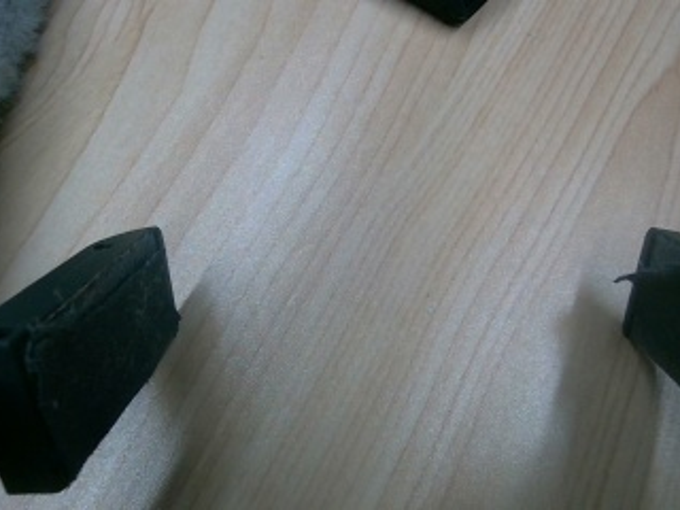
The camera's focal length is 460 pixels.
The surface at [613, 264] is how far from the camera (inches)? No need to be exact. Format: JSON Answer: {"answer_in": 4}
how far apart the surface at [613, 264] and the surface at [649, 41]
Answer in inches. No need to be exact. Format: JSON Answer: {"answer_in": 3}
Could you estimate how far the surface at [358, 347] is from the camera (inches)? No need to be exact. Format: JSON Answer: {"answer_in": 4}
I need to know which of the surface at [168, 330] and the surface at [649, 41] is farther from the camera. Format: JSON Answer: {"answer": "surface at [649, 41]"}
